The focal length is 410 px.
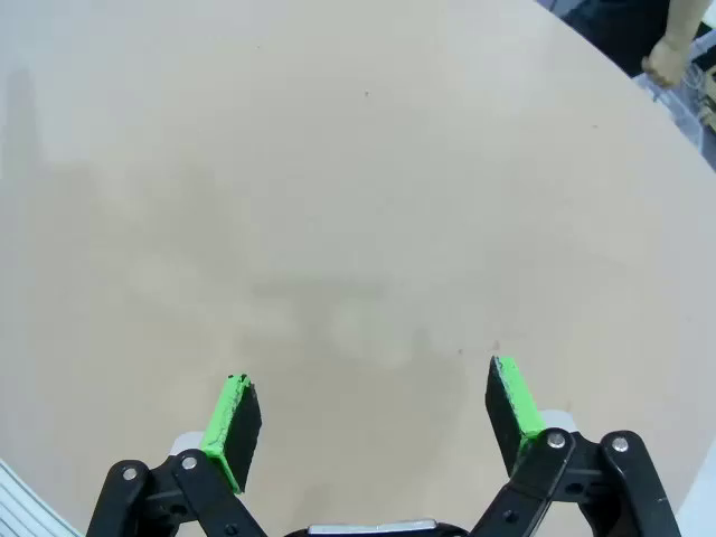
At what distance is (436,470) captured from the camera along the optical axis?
256mm

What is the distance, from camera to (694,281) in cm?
31.1

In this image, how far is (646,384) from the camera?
0.947 ft

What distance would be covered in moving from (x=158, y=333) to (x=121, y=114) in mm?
167

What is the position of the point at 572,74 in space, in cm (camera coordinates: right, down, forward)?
(20.4, -19.3, 31.9)

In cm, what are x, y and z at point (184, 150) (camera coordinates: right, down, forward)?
(-12.2, -8.8, 25.8)

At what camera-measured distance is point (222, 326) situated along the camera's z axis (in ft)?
0.813

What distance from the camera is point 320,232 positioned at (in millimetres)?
265

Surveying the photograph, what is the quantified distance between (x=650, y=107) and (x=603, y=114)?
0.287 ft

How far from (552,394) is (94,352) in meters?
0.329

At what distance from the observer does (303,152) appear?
270 millimetres

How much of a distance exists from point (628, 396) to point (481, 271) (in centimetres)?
17.9

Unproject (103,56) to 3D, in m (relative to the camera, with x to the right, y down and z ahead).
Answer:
(-0.214, -0.184, 0.258)

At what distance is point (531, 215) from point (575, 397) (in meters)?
0.146

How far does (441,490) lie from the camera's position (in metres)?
0.255

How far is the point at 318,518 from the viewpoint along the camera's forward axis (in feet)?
0.790

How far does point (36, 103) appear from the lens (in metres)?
0.244

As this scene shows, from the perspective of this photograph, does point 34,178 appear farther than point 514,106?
No

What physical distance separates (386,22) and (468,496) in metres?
0.377
